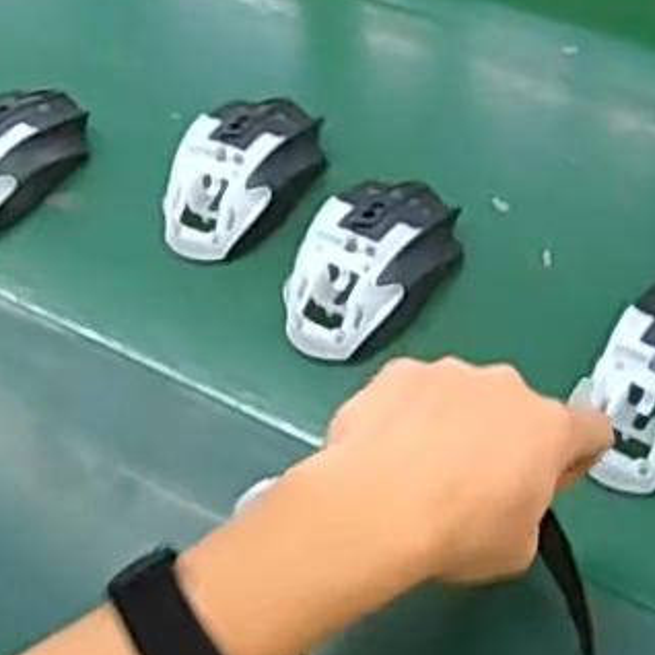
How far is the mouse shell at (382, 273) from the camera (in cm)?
62.1
